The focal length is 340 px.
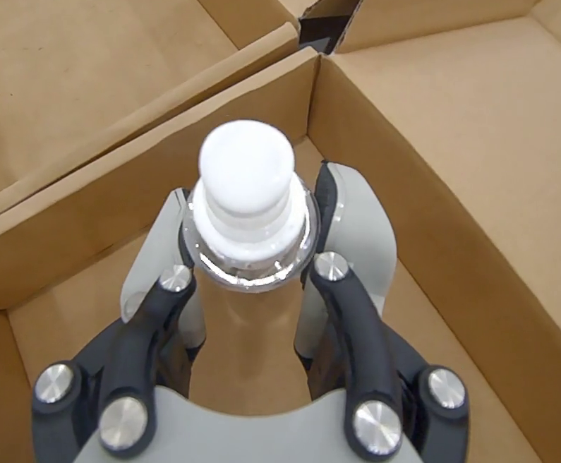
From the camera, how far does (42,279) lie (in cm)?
17.7

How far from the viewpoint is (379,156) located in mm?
150

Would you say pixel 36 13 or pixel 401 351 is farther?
pixel 36 13

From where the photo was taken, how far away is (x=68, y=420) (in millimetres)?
66

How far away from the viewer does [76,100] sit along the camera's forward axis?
215mm

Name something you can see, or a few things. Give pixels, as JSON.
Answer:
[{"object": "white bottle cap", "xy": [247, 166]}]

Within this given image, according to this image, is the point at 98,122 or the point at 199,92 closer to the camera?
the point at 199,92

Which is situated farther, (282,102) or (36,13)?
(36,13)

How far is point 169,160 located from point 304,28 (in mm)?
87

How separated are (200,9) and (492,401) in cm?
30.0

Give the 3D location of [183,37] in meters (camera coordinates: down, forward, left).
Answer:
(-0.138, 0.222, 0.070)

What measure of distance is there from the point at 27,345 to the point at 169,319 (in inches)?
6.15

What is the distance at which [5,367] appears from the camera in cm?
16.7

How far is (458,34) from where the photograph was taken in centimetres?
18.1

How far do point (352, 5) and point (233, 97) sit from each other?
0.236ft

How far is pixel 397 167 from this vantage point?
0.144 m

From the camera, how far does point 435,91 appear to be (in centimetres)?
14.9

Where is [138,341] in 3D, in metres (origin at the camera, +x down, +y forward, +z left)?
(0.024, 0.074, 0.031)
